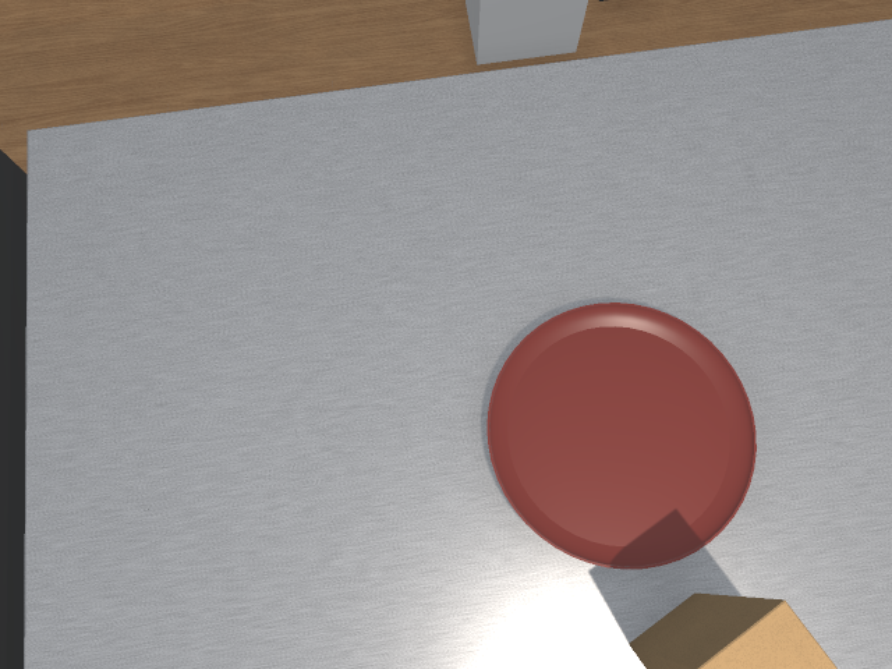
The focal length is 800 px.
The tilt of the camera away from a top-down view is 17 deg.
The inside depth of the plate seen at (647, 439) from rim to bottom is 1.1 cm.
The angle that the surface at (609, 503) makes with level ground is 0 deg.
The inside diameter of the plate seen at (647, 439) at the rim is 19.2 cm.
